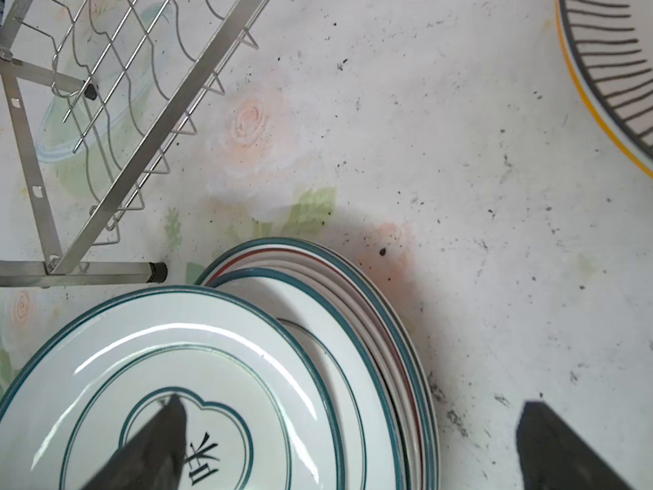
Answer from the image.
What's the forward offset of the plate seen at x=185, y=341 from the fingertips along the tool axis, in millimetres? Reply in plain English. In the gripper's forward direction, the gap from the tips to the plate seen at x=185, y=341 measures 107 millimetres.
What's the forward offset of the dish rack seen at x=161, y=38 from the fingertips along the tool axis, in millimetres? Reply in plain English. In the gripper's forward direction, the gap from the tips to the dish rack seen at x=161, y=38 measures 358 millimetres.
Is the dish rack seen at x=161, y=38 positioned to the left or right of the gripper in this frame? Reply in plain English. Measured against the claw, the dish rack seen at x=161, y=38 lies left.
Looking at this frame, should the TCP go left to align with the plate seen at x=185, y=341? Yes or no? Yes.
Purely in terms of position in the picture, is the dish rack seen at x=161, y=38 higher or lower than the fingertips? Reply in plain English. In the picture, the dish rack seen at x=161, y=38 appears higher than the fingertips.
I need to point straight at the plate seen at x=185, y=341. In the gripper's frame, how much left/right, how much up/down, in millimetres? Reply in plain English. To center the plate seen at x=185, y=341 on the tool axis, the gripper moves 88 millimetres to the left and 83 millimetres down.
